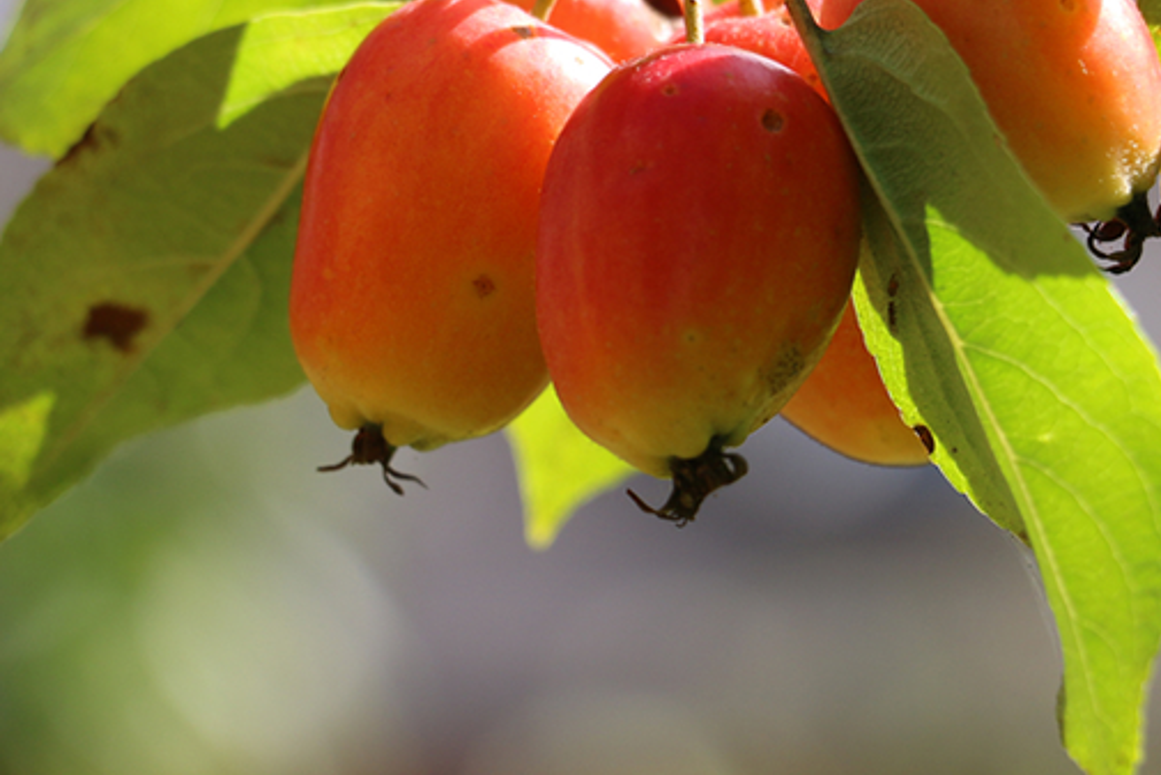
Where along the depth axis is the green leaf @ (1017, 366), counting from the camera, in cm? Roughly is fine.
14
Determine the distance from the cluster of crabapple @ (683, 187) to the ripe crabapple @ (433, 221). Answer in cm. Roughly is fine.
2
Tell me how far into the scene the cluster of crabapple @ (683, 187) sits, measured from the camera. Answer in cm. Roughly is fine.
14
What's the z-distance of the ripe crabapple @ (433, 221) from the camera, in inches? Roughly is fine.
6
